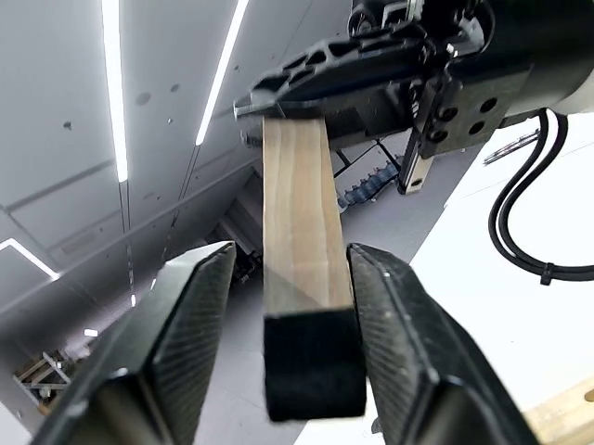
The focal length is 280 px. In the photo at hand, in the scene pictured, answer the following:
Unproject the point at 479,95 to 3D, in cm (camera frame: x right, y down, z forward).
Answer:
(7.6, -5.9, 11.7)

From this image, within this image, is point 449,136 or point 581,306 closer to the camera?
point 449,136

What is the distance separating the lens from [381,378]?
6.9 centimetres

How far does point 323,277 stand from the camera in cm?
9.5

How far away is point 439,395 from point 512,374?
0.375 m

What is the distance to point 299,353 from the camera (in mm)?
83

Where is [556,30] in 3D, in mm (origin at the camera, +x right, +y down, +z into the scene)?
(110, -88, 116)

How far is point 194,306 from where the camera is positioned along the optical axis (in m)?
0.068

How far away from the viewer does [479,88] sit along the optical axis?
11.4 centimetres

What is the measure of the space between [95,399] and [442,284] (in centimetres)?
60.6

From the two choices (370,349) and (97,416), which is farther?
(370,349)

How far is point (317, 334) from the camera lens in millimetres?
85

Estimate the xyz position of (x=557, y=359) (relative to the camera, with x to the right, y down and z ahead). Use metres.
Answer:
(0.281, 0.132, 0.301)

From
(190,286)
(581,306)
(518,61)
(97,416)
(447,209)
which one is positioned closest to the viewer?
(97,416)

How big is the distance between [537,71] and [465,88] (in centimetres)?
4.2

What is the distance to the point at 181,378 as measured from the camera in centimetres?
6.3

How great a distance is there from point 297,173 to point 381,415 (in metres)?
0.088

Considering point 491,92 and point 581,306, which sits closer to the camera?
point 491,92

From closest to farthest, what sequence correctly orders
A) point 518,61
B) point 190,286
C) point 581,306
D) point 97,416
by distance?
1. point 97,416
2. point 190,286
3. point 518,61
4. point 581,306

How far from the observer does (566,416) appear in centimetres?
25.1

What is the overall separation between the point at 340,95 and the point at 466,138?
2.49 inches

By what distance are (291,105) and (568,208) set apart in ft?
2.005

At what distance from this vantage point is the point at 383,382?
67 millimetres
